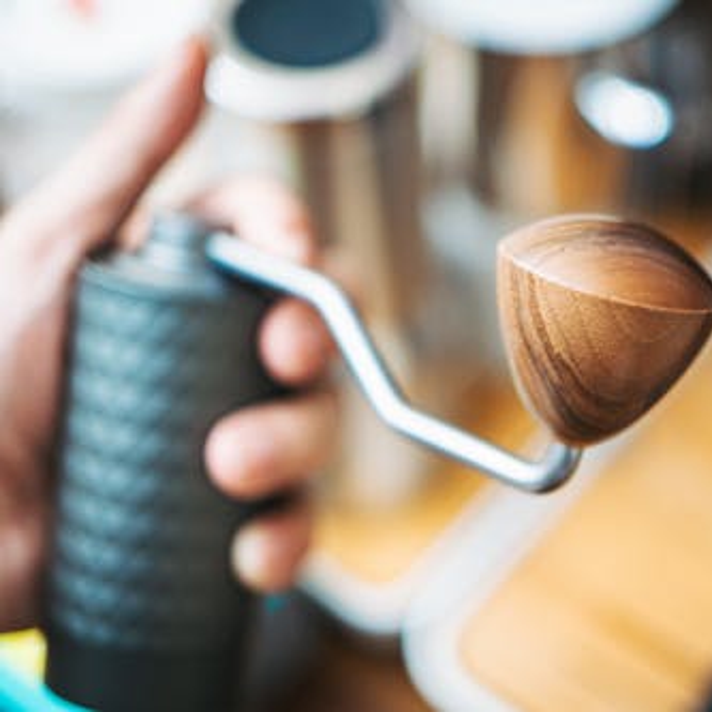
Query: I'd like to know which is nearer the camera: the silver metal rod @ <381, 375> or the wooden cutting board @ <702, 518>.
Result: silver metal rod
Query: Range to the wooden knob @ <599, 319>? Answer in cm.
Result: 43.1
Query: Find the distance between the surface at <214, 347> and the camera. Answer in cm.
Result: 52.7
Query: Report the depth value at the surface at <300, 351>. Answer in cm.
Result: 55.7
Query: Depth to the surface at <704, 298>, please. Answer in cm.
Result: 43.5
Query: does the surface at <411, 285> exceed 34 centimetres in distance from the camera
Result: yes
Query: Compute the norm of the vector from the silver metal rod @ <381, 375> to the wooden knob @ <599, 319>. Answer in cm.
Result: 8.9
